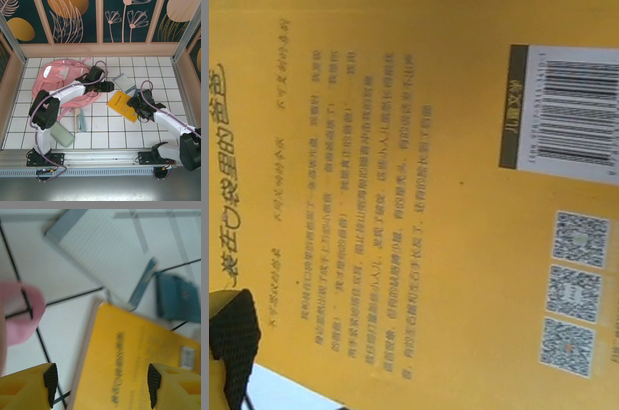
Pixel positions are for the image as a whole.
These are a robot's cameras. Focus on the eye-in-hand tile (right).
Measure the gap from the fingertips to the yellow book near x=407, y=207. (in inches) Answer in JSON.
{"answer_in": 2.3}
